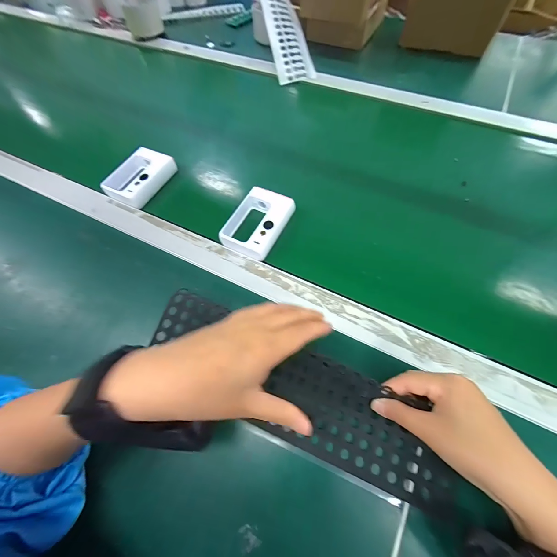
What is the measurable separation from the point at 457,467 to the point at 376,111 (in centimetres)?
77.8

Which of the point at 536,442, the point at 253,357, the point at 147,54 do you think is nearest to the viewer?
the point at 253,357

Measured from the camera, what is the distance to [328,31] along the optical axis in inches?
21.43

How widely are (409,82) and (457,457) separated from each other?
0.670 metres

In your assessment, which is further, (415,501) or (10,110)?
(10,110)

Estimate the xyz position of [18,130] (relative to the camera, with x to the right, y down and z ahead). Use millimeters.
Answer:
(-1113, -633, 1146)

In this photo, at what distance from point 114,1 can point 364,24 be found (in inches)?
23.83

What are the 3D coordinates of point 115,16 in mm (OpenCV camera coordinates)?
(-397, -639, 654)

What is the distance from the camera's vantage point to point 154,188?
399 mm

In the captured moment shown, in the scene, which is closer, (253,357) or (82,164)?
(253,357)

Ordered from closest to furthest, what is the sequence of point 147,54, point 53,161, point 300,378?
1. point 300,378
2. point 147,54
3. point 53,161

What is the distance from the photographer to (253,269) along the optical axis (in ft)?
1.107

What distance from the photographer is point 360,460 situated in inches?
9.60

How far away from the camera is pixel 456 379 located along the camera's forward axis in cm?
21.5

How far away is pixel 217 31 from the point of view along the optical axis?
61.5cm

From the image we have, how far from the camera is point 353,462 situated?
24.2 cm

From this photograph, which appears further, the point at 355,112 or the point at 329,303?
the point at 355,112

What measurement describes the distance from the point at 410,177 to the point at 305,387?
2.166ft

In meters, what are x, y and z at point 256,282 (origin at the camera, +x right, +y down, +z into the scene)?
(-0.027, 0.005, 0.326)

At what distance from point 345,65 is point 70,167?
1.470 meters

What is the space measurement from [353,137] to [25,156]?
1.403 m

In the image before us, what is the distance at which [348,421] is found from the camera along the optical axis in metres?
0.252

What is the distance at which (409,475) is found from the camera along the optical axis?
234 millimetres
